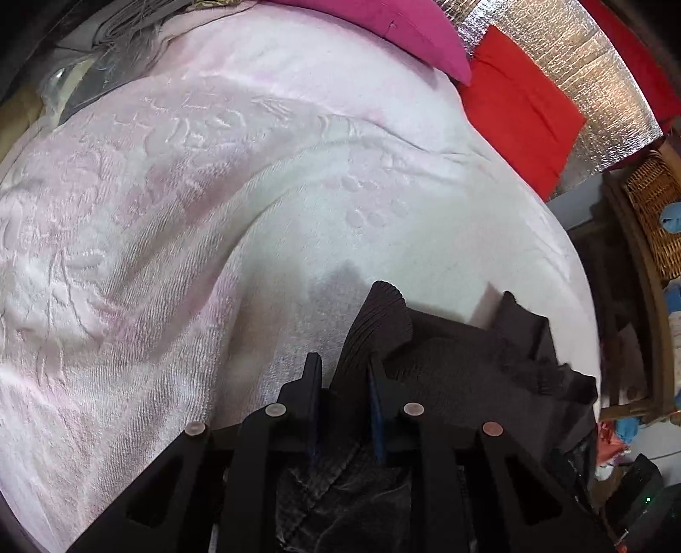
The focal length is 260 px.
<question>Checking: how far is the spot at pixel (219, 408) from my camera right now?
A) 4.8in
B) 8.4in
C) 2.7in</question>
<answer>A</answer>
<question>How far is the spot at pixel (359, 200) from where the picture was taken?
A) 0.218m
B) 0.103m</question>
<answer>A</answer>
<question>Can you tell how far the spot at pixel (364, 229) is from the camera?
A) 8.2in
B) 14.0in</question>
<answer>A</answer>
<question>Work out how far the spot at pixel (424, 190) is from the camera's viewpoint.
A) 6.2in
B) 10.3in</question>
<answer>B</answer>
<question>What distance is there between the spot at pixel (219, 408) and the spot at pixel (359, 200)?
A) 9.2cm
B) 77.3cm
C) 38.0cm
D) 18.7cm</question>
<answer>D</answer>
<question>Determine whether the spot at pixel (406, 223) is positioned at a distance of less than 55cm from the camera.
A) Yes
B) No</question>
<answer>A</answer>
